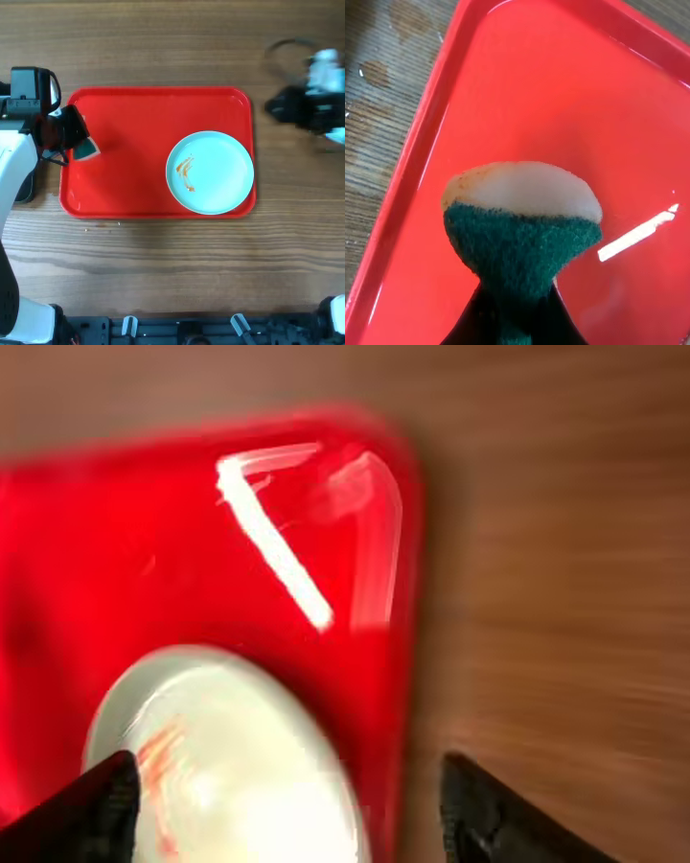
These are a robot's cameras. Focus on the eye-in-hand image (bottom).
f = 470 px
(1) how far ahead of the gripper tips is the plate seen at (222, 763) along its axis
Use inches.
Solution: 4.7
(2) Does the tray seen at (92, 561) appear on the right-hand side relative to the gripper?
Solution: No.
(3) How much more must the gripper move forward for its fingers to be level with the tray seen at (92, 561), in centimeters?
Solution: 22.1
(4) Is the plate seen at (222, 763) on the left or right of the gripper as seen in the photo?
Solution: left
